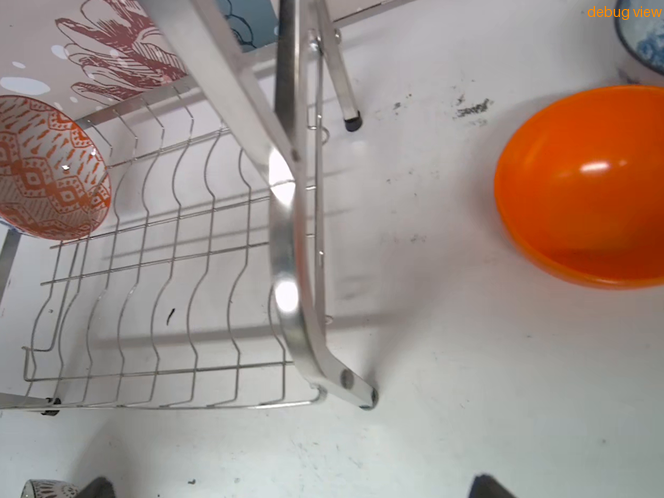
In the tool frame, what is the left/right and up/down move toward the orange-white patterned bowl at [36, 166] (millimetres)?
242 mm to the left / 32 mm up
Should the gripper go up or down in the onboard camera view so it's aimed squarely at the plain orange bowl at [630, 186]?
up
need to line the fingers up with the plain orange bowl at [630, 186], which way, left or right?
right
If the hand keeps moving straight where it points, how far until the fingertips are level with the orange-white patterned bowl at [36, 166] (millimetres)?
approximately 295 mm
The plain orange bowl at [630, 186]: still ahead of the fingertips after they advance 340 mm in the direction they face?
no
